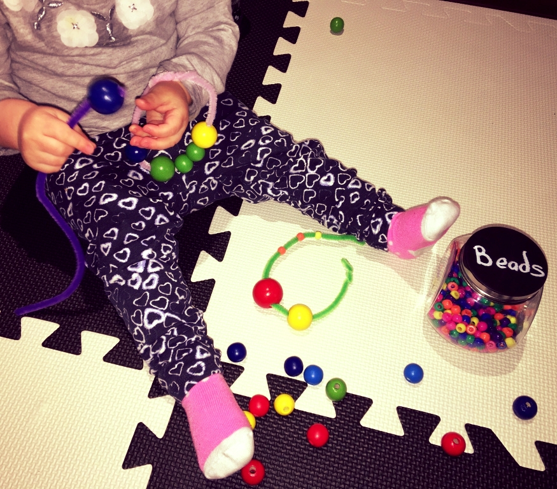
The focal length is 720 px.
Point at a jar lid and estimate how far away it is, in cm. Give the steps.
Pixel: (503, 264)
Edge pixels: (463, 246), (544, 283)
Size in pixels = √((544 − 463)² + (283 − 246)²) = 89 px
True size ≈ 7.7 cm
Distance = focal length × true size ÷ size in pixels = 720 × 7.7 ÷ 89 = 62.3 cm
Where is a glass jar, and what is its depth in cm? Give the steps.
Pixel: (488, 288)
Edge pixels: (458, 344), (520, 231)
Size in pixels = √((520 − 458)² + (344 − 231)²) = 129 px
True size ≈ 11.7 cm
Distance = focal length × true size ÷ size in pixels = 720 × 11.7 ÷ 129 = 65.3 cm
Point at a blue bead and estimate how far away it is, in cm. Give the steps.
Pixel: (105, 96)
Edge pixels: (88, 89), (123, 103)
Size in pixels = √((123 − 88)² + (103 − 89)²) = 38 px
True size ≈ 3.0 cm
Distance = focal length × true size ÷ size in pixels = 720 × 3.0 ÷ 38 = 56.8 cm
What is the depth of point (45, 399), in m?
0.63
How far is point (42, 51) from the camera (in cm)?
62.3
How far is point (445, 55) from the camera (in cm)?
85.1
